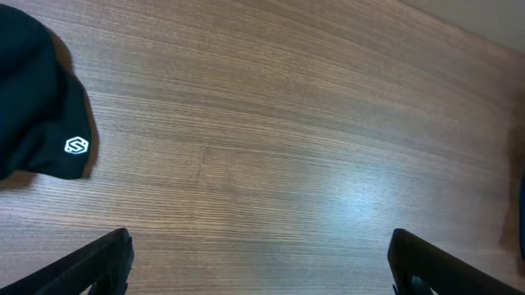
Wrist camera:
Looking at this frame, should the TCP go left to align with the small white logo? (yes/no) Yes
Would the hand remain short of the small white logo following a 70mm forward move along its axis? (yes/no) Yes
